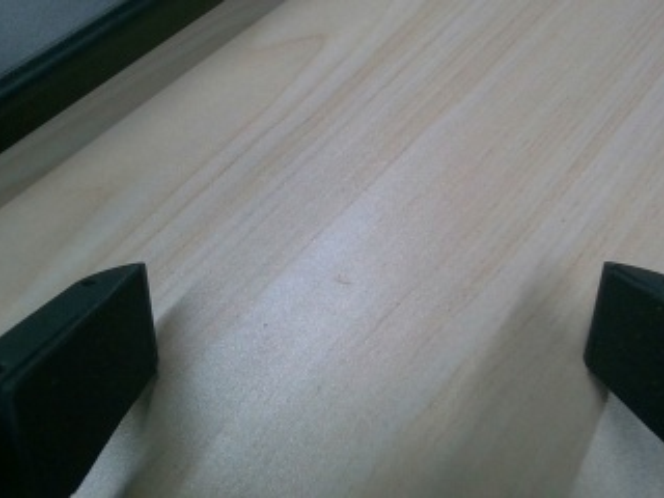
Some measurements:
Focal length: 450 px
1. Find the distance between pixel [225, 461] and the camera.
98 mm
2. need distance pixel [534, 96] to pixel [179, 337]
138 mm
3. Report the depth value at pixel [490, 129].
148 mm
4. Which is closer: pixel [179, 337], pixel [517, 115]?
pixel [179, 337]
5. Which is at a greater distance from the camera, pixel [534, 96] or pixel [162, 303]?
pixel [534, 96]
